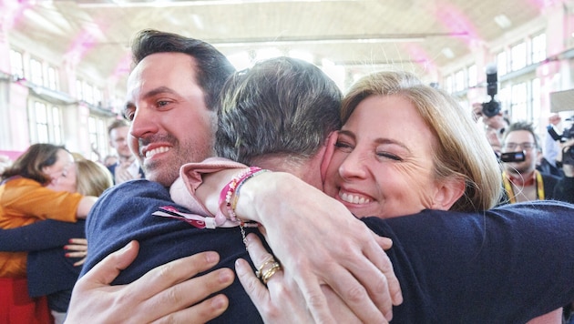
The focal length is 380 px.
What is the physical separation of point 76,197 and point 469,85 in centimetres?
1422

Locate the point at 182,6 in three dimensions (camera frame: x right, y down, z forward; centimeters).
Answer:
(-286, -426, 1030)

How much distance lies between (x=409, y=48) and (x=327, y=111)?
516 inches

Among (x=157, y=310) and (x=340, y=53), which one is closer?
(x=157, y=310)

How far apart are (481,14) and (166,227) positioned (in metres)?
11.6

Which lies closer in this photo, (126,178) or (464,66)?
(126,178)

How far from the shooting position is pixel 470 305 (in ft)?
2.53

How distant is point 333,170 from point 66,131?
1450 cm

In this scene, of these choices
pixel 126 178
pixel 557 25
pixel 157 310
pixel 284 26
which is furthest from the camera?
pixel 284 26

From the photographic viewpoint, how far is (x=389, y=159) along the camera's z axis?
955 millimetres

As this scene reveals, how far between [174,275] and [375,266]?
0.41m

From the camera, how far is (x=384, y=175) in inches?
37.3

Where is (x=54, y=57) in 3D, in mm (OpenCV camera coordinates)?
(-7510, -3366, 12133)

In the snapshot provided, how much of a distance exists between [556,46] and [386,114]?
35.8 ft

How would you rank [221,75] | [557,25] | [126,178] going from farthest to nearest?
1. [557,25]
2. [126,178]
3. [221,75]

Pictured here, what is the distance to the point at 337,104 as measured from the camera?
3.42 ft

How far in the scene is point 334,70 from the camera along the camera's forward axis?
1.13 meters

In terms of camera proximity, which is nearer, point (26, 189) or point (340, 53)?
point (26, 189)

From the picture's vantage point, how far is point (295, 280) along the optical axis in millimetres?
634

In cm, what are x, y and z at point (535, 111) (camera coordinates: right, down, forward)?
(714, -145, 1082)

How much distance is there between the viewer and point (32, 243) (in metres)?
2.16

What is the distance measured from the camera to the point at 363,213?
3.21 feet

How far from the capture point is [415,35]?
11523mm
